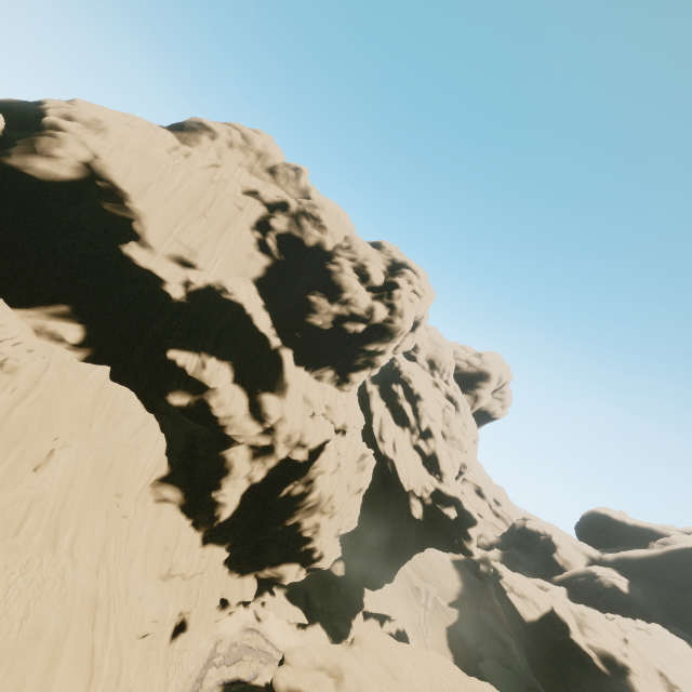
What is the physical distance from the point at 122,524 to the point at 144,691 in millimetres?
8826

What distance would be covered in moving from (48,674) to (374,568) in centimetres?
4080

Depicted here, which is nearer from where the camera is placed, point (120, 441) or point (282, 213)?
point (120, 441)

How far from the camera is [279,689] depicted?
2166cm

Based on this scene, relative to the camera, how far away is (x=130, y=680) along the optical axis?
16266 mm

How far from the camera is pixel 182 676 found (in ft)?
73.0

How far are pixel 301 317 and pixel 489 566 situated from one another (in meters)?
76.3

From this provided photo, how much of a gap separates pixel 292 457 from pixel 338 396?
7956 mm

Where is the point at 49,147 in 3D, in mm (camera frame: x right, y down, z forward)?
(-19998, -13368, 23312)

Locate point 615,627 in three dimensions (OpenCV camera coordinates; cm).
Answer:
(3428, 3579, 4397)

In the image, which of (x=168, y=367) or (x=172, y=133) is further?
(x=172, y=133)

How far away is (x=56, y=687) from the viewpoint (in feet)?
34.3

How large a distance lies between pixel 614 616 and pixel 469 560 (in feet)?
101

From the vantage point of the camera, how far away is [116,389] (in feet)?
74.5

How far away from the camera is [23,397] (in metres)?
14.7

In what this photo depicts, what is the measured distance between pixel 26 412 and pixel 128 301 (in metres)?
14.5

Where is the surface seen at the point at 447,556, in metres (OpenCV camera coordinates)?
(23.30, 48.47, 79.75)

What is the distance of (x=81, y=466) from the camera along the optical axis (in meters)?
17.2

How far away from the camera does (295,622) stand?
36750 mm

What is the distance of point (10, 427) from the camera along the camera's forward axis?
13.8m

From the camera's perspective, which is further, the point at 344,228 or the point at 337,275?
the point at 344,228

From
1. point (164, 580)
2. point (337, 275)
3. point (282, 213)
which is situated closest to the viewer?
point (164, 580)

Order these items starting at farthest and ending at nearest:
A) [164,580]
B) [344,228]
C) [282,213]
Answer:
[344,228] > [282,213] > [164,580]
